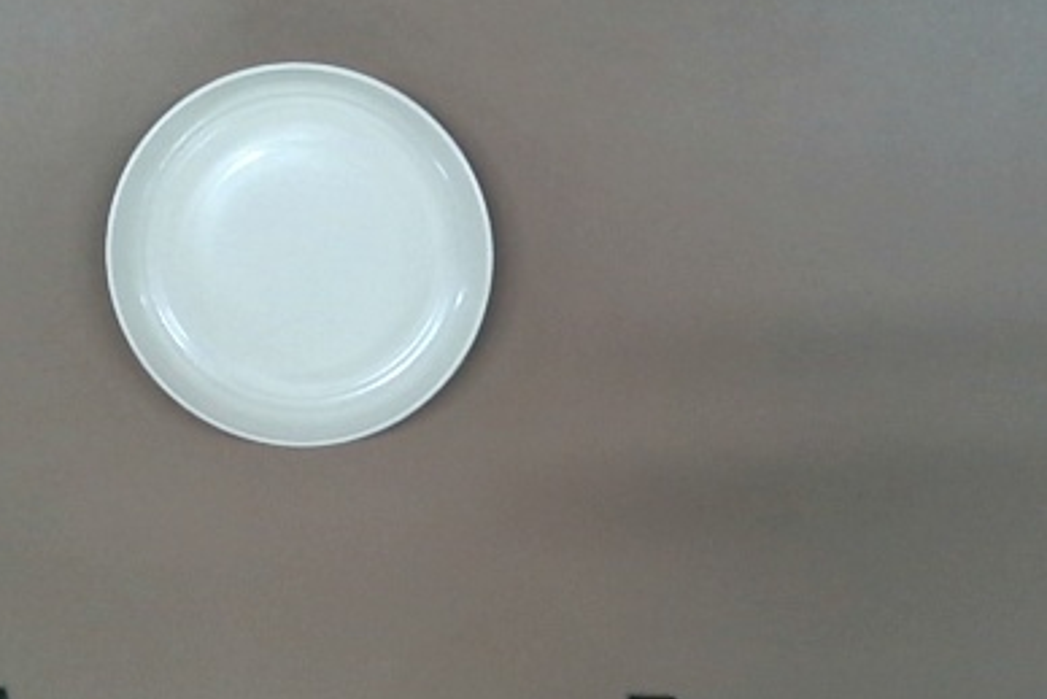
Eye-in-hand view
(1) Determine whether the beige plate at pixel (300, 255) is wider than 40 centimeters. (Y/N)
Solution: N
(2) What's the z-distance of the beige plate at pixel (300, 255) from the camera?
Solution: 554 millimeters
